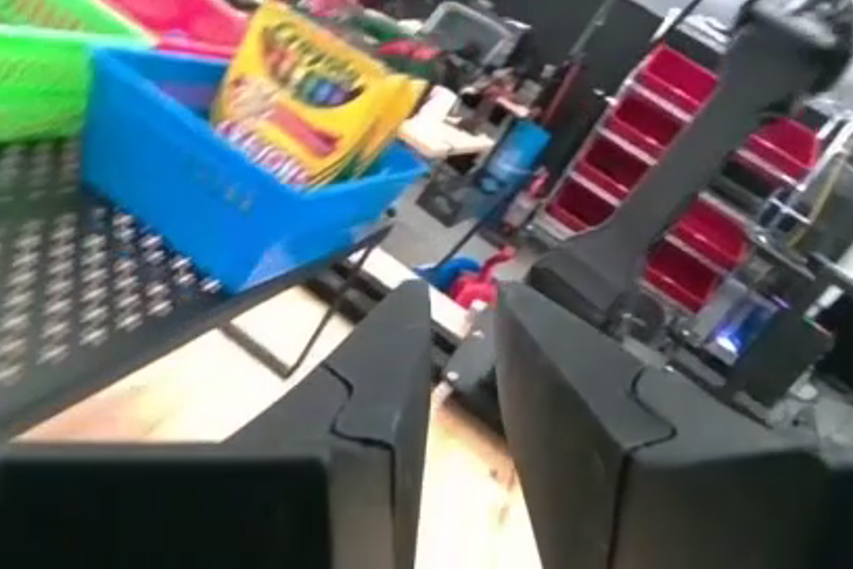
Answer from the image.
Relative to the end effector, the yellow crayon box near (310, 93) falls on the left.
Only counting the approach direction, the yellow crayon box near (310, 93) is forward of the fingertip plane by 21.8 cm.
